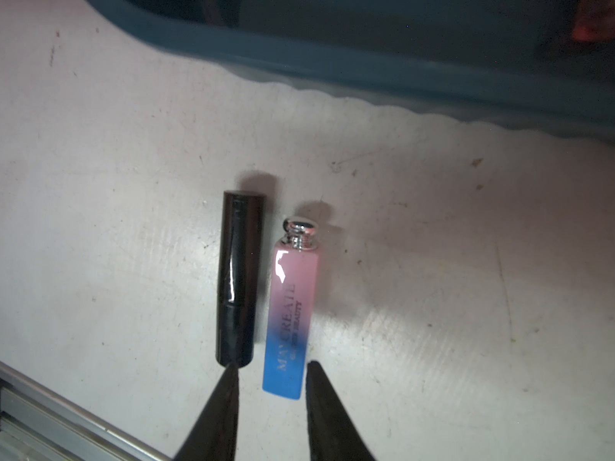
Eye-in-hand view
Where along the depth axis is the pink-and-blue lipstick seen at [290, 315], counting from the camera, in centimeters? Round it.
Somewhere near 12 cm.

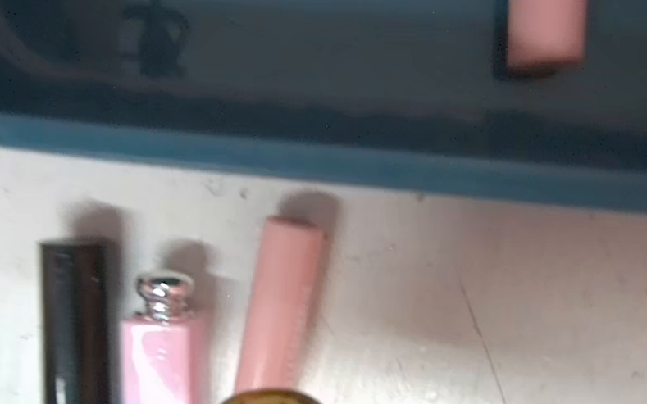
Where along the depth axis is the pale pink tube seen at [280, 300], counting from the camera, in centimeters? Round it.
Somewhere near 15 cm.

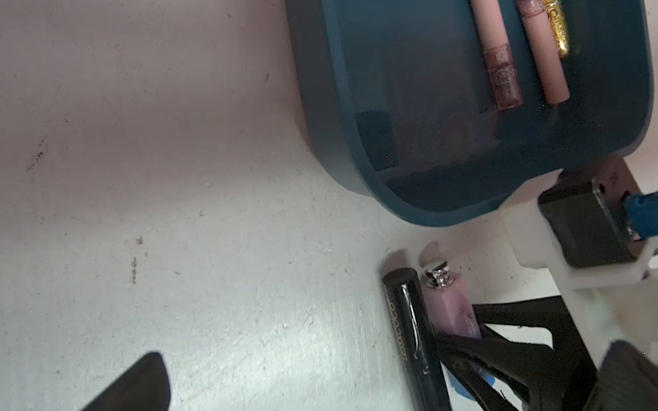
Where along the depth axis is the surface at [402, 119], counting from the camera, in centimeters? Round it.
Somewhere near 24 cm.

